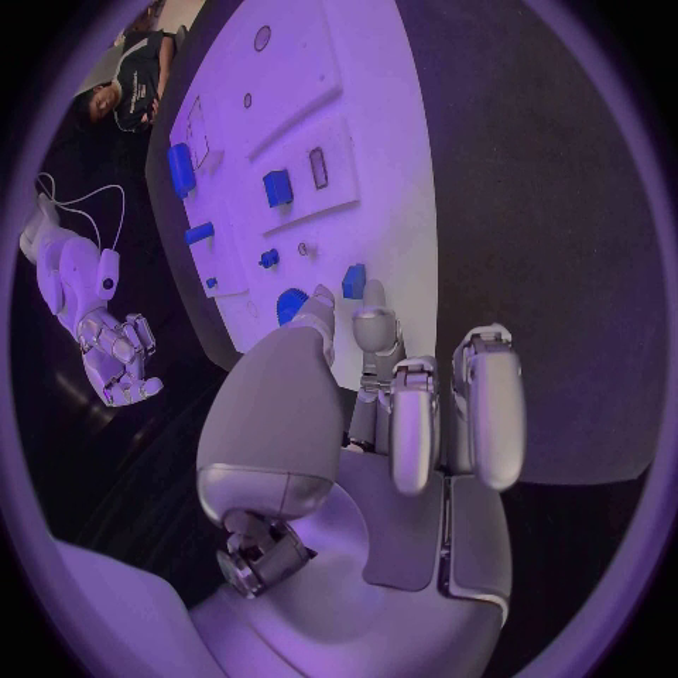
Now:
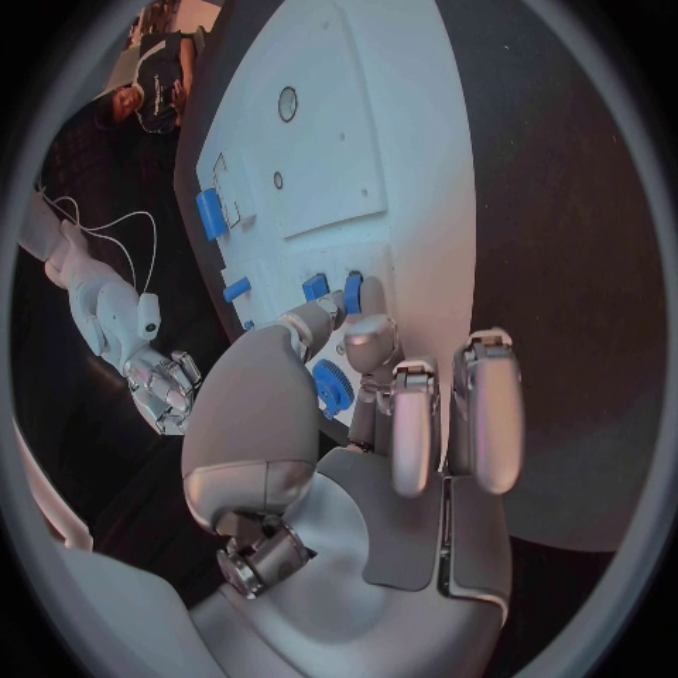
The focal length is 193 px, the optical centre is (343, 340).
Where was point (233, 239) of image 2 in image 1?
[200, 190]
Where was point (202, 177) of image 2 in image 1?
[175, 139]
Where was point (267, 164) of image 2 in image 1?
[239, 91]
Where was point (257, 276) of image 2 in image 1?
[221, 215]
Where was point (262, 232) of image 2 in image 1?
[228, 164]
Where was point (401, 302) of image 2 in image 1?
[362, 170]
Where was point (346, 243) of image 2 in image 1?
[307, 132]
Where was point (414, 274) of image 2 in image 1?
[371, 137]
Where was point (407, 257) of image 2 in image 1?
[363, 123]
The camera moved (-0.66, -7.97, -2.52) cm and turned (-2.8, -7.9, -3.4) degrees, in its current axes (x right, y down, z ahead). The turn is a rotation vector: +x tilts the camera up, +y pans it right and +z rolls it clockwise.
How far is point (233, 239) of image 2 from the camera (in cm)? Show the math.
Match in image 1: (200, 190)
Lens distortion: too large to triangulate
Depth ~ 24.9 cm
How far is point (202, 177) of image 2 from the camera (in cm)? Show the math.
Match in image 1: (175, 139)
Lens distortion: too large to triangulate
Depth ~ 22.7 cm
